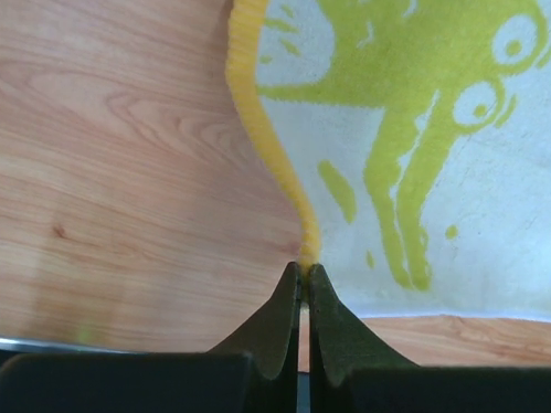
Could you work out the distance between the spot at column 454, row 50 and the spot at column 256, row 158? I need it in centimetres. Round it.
Best guess: 11 centimetres.
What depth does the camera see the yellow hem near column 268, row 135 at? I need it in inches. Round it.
That's 9 inches.
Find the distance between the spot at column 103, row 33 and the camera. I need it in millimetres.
Its depth is about 181 millimetres.
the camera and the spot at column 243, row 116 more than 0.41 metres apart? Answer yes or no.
No
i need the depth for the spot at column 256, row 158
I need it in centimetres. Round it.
The spot at column 256, row 158 sits about 23 centimetres away.
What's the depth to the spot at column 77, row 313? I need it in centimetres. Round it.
27 centimetres.
